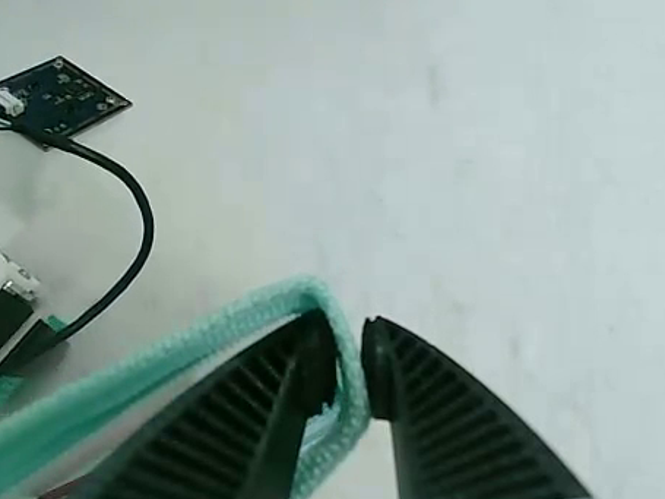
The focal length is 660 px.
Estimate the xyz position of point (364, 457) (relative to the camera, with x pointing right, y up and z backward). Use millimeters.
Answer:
(15, -93, -299)

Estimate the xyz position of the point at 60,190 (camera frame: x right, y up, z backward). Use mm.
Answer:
(-140, 30, -351)

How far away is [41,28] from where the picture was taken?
0.379m

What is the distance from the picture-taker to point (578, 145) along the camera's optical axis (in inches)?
13.01

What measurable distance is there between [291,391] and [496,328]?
0.212 metres

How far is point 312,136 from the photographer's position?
1.135ft

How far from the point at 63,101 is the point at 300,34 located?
0.434 feet

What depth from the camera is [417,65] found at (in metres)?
0.351

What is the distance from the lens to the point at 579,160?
0.328m

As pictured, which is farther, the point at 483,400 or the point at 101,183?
the point at 101,183

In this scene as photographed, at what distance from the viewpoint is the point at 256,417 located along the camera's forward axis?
105 millimetres

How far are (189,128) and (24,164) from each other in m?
0.087

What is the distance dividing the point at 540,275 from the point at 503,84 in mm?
105

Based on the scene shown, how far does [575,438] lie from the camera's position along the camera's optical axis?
295mm

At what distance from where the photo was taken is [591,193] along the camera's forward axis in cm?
32.3
